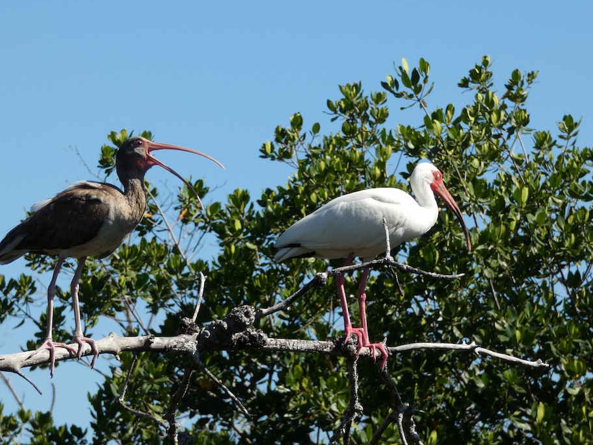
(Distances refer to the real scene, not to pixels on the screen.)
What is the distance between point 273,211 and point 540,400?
10.6 feet

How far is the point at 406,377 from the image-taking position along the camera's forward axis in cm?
1551

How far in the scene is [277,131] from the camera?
18.1 meters

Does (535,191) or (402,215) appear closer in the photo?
(402,215)

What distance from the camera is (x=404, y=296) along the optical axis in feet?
51.5

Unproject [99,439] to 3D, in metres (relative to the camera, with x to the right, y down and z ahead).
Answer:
(-1.80, 1.98, 15.91)

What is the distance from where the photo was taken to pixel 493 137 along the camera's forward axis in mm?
17981

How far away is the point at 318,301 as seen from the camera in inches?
646

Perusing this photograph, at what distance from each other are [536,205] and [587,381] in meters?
2.04

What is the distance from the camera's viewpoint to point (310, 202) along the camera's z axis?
1624 cm

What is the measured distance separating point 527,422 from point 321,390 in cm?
188

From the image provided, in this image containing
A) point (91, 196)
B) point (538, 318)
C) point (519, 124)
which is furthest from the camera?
point (519, 124)

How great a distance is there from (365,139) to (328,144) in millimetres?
383

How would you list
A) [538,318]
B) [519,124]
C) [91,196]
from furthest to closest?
[519,124]
[538,318]
[91,196]

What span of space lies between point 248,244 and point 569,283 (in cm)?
304

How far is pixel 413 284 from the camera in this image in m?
15.5

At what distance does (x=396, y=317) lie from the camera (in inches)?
628

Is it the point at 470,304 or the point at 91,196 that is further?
the point at 470,304

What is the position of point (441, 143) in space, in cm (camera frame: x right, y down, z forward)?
(137, -75, 1650)

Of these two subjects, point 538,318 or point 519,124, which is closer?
point 538,318

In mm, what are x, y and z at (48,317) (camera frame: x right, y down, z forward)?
(-1524, 584, 10701)

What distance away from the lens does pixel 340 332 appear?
49.8 feet

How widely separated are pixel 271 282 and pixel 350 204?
10.4ft
